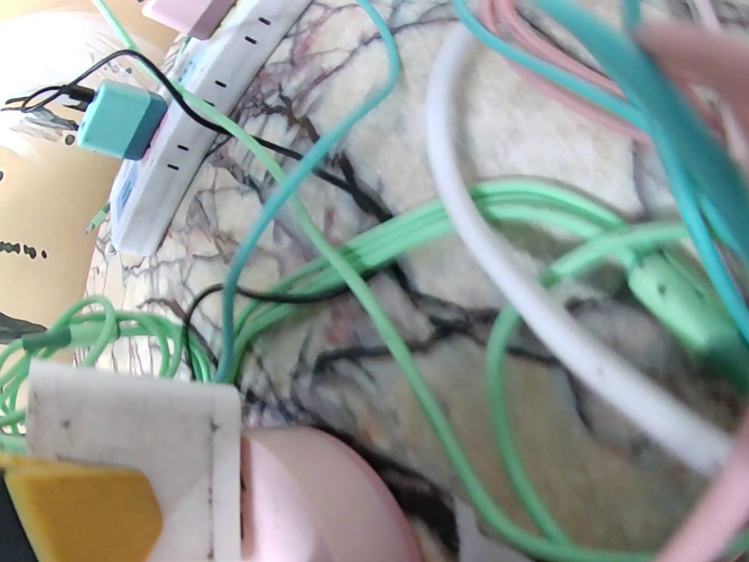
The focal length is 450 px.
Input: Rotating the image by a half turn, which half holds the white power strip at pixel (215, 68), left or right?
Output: Right.
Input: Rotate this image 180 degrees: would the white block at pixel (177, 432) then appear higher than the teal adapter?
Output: Yes.
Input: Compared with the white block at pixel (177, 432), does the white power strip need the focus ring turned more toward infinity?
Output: Yes.
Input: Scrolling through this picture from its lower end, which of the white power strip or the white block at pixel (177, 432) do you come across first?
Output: The white block.
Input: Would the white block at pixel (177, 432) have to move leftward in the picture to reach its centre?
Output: No.
